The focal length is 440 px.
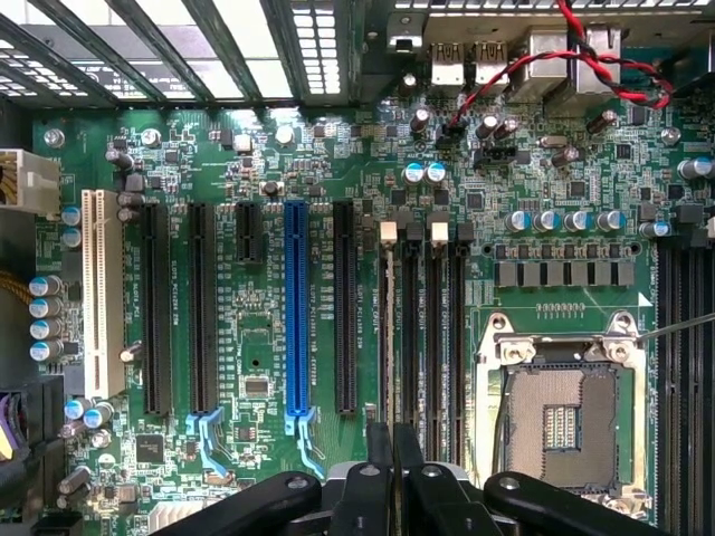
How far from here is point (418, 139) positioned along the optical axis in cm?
19.4

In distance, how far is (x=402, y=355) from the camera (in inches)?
7.63

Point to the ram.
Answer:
[390, 336]

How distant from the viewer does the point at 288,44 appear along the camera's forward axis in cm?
13.9

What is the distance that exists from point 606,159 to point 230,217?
169mm

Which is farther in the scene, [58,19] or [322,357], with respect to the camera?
[322,357]

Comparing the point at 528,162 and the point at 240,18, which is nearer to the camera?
the point at 240,18

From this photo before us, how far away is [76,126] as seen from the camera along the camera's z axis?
0.191 meters

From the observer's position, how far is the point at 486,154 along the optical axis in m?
0.190

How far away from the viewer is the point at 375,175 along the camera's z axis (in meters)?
0.194

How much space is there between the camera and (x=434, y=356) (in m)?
0.194

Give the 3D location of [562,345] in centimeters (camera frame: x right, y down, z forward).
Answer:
(9.1, 3.2, 19.4)

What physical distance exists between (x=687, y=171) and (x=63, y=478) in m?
0.306

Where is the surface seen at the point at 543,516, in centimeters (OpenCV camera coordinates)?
(3.6, 4.7, 8.5)

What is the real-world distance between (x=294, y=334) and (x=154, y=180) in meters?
0.092

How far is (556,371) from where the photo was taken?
194mm

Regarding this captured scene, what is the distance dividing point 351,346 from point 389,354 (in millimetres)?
17
